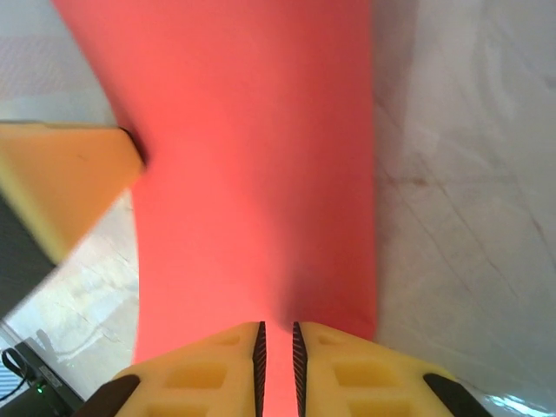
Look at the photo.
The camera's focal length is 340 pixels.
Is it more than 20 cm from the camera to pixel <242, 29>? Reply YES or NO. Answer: NO
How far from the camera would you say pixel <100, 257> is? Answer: About 16.9 cm
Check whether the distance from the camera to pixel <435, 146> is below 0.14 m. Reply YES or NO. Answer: YES
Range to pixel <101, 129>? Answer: About 9.9 cm
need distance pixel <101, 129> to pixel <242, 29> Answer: About 5.4 cm
